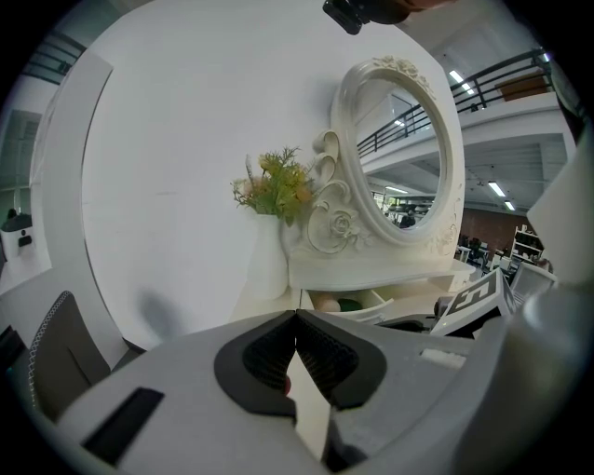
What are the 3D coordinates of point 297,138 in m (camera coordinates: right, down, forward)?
(0.001, -0.250, 0.311)

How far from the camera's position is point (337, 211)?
0.335m

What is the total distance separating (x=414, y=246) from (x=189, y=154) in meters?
0.731

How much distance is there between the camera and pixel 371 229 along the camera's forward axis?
1.172 ft

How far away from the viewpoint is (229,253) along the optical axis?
0.369 metres

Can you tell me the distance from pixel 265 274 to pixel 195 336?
9.53 inches

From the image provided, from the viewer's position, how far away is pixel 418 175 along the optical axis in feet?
8.262

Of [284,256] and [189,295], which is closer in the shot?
[284,256]

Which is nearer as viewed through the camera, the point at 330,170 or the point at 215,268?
the point at 330,170

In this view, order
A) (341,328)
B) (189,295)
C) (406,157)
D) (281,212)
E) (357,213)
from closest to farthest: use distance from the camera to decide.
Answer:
(341,328) → (281,212) → (357,213) → (189,295) → (406,157)

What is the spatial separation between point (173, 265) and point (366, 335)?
0.530m

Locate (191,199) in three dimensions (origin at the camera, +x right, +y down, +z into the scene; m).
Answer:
(-0.288, -0.103, 0.324)

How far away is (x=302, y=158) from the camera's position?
324 mm

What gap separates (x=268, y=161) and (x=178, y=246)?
367 mm

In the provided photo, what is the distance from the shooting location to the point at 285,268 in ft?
1.030

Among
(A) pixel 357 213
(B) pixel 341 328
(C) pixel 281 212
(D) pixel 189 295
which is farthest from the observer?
(D) pixel 189 295

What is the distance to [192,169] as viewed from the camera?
304 mm

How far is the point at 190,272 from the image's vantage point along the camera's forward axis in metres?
0.373

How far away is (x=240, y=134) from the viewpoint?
295 millimetres

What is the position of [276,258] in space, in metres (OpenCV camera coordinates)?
(-0.044, 0.046, 0.307)

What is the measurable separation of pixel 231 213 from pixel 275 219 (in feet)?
0.466

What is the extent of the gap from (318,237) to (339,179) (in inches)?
6.00
